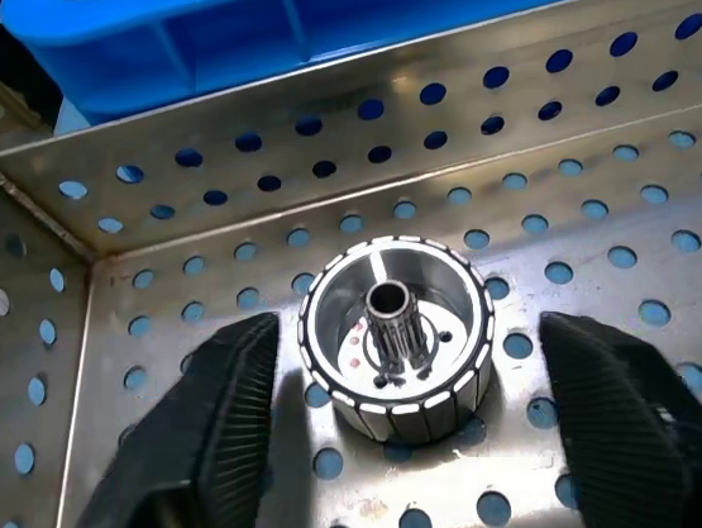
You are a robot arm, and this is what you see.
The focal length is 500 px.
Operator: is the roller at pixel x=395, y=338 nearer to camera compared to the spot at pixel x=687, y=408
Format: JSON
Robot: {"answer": false}
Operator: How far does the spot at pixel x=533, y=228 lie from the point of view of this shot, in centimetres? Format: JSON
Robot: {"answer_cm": 12.3}
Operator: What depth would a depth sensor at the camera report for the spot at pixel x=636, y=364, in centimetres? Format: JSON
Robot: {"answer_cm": 7.5}
